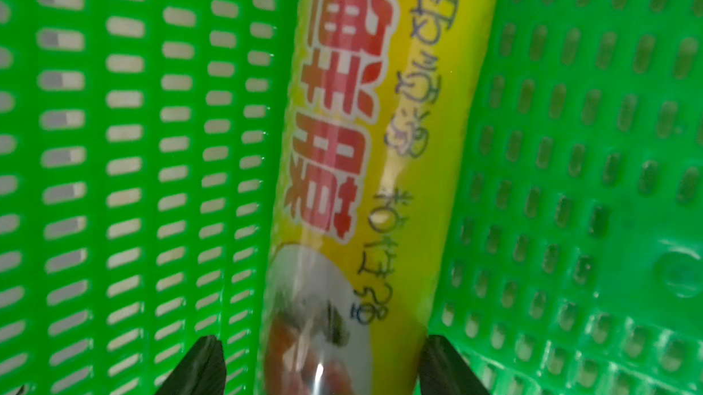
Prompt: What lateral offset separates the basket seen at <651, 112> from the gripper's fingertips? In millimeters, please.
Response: Right 69 mm.

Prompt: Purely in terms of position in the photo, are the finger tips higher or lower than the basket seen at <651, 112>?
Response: Lower.

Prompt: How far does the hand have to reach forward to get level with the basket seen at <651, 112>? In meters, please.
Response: 0.010 m.

